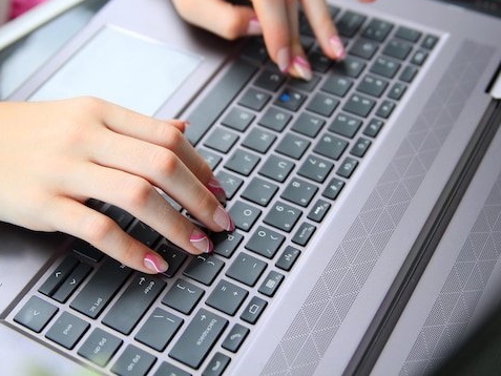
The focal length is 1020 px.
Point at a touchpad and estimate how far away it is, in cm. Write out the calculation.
Location: (121, 71)
Opposite edges: (28, 99), (199, 63)
Span in the image = √((199 − 28)² + (99 − 63)²) = 175 px
Real span ≈ 9.8 cm
Distance = focal length × real span ÷ span in the image = 1020 × 9.8 ÷ 175 = 57.1 cm
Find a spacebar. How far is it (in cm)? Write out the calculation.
Location: (217, 100)
Opposite edges: (187, 138), (247, 63)
Span in the image = √((247 − 187)² + (138 − 63)²) = 96 px
Real span ≈ 5.3 cm
Distance = focal length × real span ÷ span in the image = 1020 × 5.3 ÷ 96 = 56.3 cm
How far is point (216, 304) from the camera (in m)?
0.480
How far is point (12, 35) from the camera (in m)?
0.600
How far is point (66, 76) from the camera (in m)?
0.575
